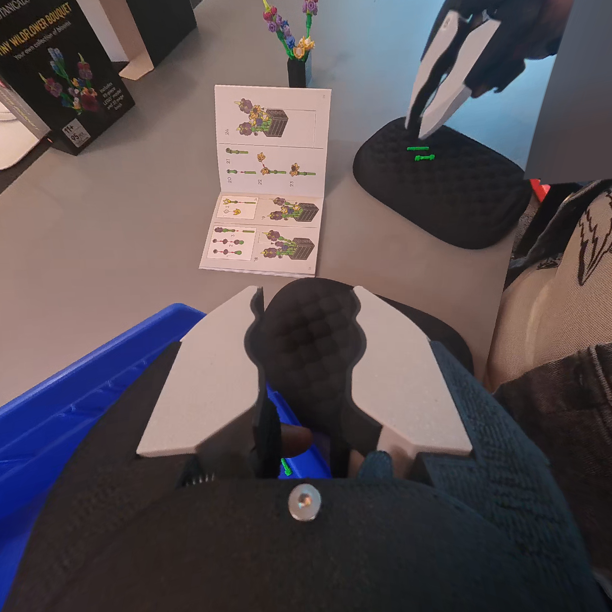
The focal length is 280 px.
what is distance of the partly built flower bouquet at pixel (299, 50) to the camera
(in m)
That's 0.35 meters.

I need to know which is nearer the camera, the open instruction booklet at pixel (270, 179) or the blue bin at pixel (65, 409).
I'd say the blue bin.

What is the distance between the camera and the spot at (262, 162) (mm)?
Close to 306 millimeters.

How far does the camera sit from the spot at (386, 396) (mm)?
73 millimeters or so.

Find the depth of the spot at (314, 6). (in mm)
I'd say 344 millimeters.

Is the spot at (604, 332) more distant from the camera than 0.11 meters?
yes

